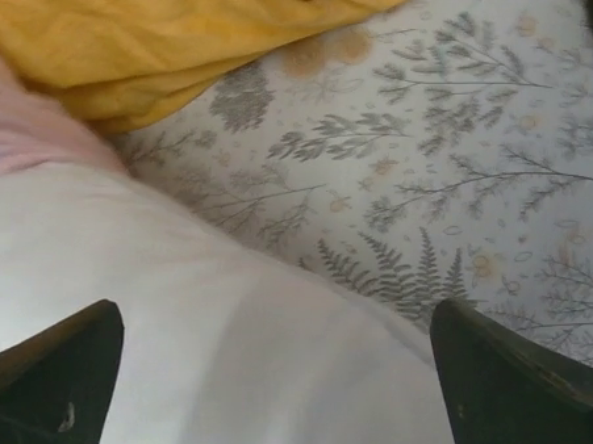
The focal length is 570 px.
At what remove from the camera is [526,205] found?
353 millimetres

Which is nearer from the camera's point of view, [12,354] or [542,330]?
[12,354]

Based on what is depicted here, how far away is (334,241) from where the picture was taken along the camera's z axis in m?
0.40

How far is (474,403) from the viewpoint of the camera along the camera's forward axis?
0.382 ft

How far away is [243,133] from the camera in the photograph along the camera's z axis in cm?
45.7

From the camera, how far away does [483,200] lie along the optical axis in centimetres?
36.5

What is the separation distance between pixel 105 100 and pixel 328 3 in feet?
0.66

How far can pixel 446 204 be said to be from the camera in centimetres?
37.4

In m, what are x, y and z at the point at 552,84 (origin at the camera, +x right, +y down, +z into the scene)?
(0.161, -0.086, 0.364)

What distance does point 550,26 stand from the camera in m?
0.37

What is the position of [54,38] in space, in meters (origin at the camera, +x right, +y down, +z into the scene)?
(-0.172, -0.130, 0.400)

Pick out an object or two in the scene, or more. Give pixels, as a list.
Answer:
- pillow (242,364)

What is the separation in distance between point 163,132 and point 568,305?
13.45 inches

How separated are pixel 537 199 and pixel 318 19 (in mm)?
185

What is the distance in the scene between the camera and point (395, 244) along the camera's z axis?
382 mm

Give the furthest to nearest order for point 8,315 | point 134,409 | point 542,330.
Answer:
point 542,330, point 8,315, point 134,409

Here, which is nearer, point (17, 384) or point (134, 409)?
point (17, 384)
